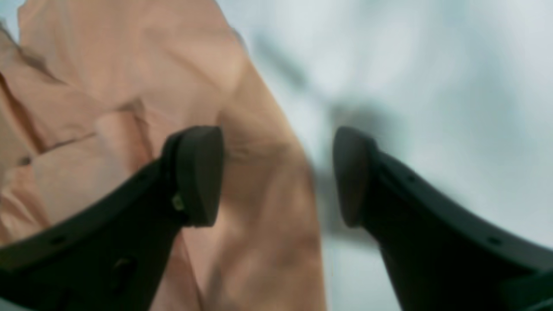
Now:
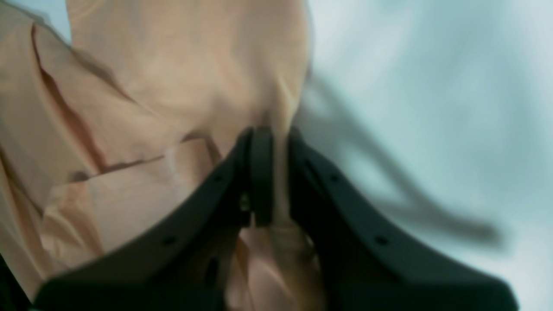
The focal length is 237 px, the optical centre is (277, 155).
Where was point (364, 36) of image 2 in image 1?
[270, 31]
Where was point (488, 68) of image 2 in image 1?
[354, 54]
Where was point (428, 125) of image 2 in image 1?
[318, 99]
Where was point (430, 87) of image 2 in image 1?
[317, 69]
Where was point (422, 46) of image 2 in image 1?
[310, 38]
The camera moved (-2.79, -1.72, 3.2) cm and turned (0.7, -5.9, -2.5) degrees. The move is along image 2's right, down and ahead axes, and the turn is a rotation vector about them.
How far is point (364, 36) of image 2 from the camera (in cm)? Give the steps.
Match in image 1: (270, 31)
Lens distortion: small
Without the rotation = (270, 31) rotated by (-0.7, 5.9, 2.5) degrees = (300, 35)
Parallax in x = 300 - 364 = -64 px
Pixels from centre = 300 - 277 = 23 px
Depth = (focal length · move right - pixels from centre · move ahead) / parallax = (237 · (-2.79) - 23 · 3.2) / (-64) = (-661.23 - 73.6) / (-64) = -734.83 / (-64) = 11.5 cm
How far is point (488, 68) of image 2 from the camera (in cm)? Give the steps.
Match in image 1: (354, 54)
Lens distortion: small
Without the rotation = (354, 54) rotated by (-0.7, 5.9, 2.5) degrees = (386, 57)
Parallax in x = 386 - 488 = -102 px
Pixels from centre = 386 - 277 = 109 px
Depth = (focal length · move right - pixels from centre · move ahead) / parallax = (237 · (-2.79) - 109 · 3.2) / (-102) = (-661.23 - 348.8) / (-102) = -1010.03 / (-102) = 9.9 cm
